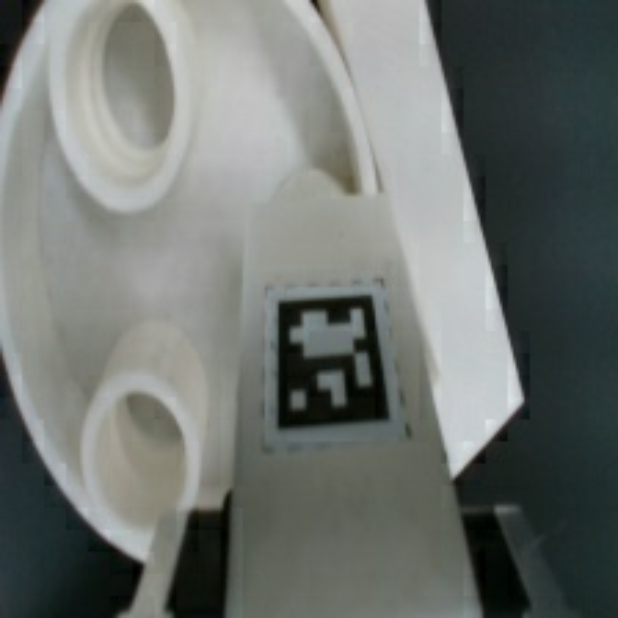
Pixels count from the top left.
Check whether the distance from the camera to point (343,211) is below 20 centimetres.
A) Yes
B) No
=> A)
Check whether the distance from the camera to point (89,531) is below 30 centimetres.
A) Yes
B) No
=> A)
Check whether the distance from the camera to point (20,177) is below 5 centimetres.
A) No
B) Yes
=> A)
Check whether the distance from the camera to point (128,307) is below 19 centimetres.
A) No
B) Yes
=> B)
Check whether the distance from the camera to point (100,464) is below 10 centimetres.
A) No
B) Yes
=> A)
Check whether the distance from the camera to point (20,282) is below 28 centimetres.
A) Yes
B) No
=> A)
